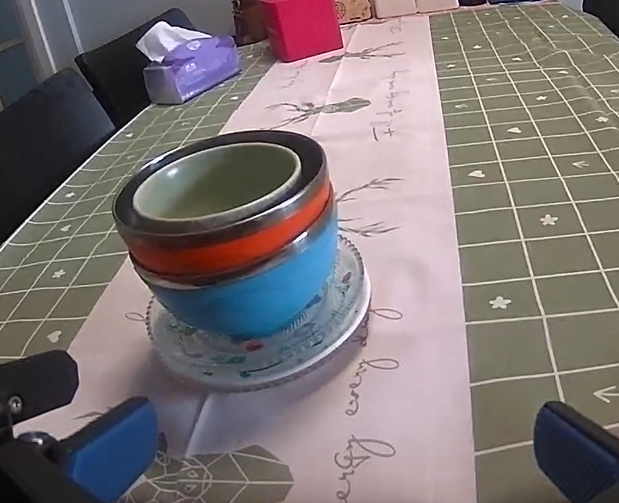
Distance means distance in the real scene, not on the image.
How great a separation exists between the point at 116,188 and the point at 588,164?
533 millimetres

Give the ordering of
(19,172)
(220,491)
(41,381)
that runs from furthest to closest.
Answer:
(19,172)
(220,491)
(41,381)

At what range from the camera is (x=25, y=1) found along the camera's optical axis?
4.711 feet

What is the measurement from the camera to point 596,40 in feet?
2.669

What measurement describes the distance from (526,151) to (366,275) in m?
0.260

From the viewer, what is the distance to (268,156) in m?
0.359

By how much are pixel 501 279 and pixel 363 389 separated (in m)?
0.129

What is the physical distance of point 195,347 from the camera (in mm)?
349

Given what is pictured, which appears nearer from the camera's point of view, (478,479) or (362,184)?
(478,479)

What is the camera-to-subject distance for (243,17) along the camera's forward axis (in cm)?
126.9

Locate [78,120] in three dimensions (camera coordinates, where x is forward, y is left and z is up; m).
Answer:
(0.872, 0.371, 0.209)

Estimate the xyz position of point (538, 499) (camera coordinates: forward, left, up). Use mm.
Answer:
(237, -104, -114)

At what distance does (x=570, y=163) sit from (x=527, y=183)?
57mm

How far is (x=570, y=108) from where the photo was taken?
0.607 m

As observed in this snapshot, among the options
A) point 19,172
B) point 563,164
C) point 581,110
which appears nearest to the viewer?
point 563,164

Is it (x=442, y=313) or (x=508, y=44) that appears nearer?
(x=442, y=313)

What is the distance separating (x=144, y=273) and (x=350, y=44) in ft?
2.846

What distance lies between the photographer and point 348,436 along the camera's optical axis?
297 mm

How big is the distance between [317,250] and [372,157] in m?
0.300

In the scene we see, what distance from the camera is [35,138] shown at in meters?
0.780

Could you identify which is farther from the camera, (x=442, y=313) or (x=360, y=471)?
(x=442, y=313)

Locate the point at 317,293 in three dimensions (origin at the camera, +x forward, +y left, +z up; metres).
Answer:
(0.342, -0.005, -0.025)

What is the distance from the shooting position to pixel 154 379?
37.1 cm
